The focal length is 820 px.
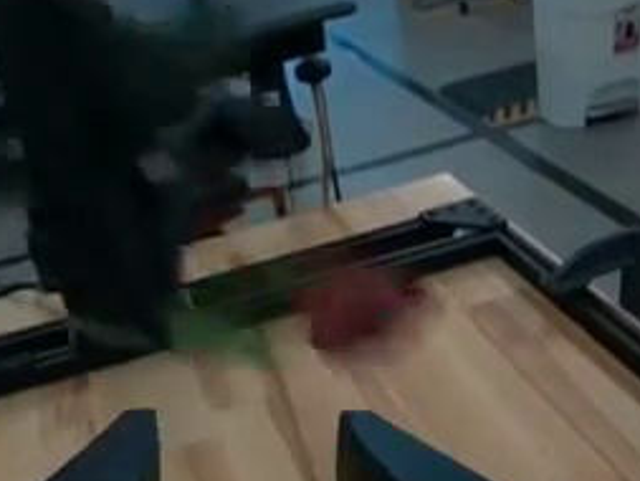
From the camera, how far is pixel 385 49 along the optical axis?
13.756ft

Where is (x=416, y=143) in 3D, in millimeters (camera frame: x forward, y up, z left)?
(3178, 352, -334)

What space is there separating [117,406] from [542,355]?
0.334 meters

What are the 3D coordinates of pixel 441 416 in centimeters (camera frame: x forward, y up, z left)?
(60.7, -12.7, -8.4)

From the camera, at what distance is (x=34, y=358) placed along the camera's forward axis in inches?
27.48

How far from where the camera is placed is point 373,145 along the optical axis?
10.547ft

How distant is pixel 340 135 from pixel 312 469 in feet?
9.395

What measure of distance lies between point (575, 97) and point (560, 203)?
598 mm

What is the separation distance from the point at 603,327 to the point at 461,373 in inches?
4.33

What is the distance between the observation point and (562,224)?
250.4 cm

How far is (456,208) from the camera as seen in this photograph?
837mm

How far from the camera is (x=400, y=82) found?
377.3cm

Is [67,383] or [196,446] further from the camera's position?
[67,383]

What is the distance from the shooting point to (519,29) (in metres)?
4.093

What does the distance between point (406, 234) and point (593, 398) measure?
0.846 ft

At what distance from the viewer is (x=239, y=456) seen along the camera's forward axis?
589 mm

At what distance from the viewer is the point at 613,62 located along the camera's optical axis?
9.768 feet

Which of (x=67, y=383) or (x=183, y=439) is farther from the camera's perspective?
(x=67, y=383)

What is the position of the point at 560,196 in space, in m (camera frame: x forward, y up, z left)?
(2.660, 0.126, -0.705)

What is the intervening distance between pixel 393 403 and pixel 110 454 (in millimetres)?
553
